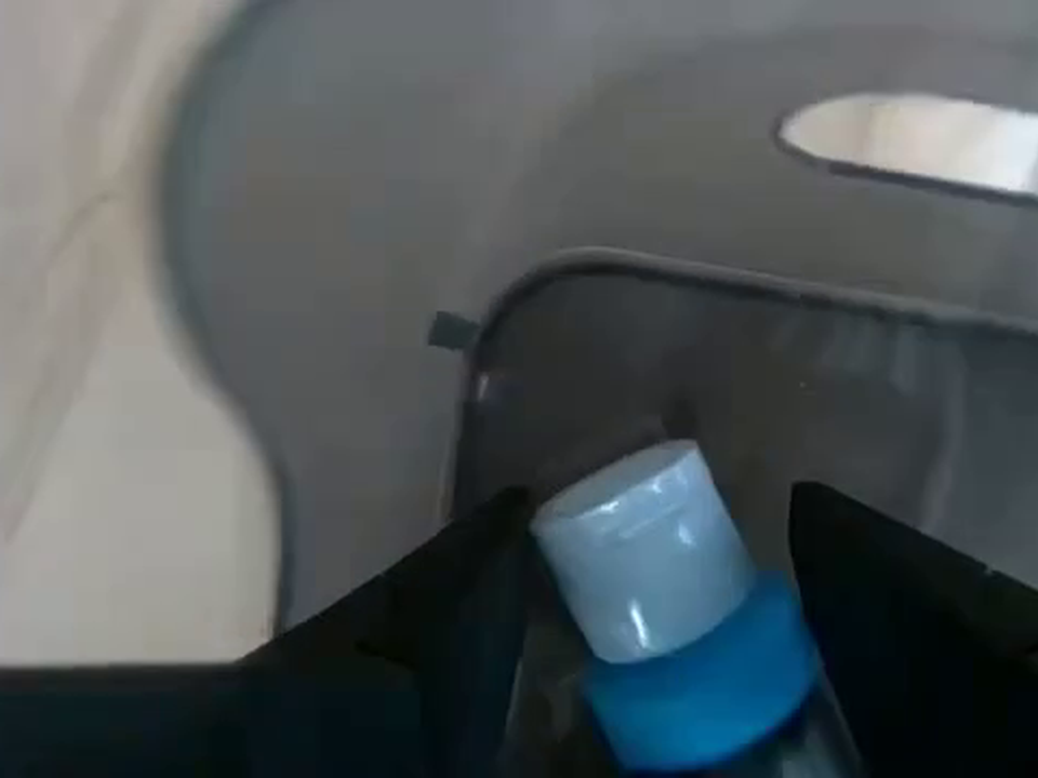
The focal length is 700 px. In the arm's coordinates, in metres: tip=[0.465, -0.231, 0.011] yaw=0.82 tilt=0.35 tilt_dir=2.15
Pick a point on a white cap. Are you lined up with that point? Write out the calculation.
White cap: pixel (632, 530)
Going straight down, the gripper lands at: (675, 508)
Gap right in the image ≈ -0.008 m
Gap up in the image ≈ 0.000 m
Image right, in the arm's axes = (cos(yaw), sin(yaw)) = (cos(0.82), sin(0.82)) = (0.682, 0.731)
Image up, in the arm's axes = (-sin(yaw), cos(yaw)) = (-0.731, 0.682)
Move = gap right · image right + gap up · image up = -0.008 · (0.682, 0.731) + 0.000 · (-0.731, 0.682) = (-0.005, -0.006) m
New position = tip + move = (0.465, -0.231) + (-0.005, -0.006) = (0.460, -0.237) m
Length of the move = √((-0.005)² + (-0.006)²) = 0.008 m
Lined up (within 0.02 m)? 0.008 < 0.02, so yes
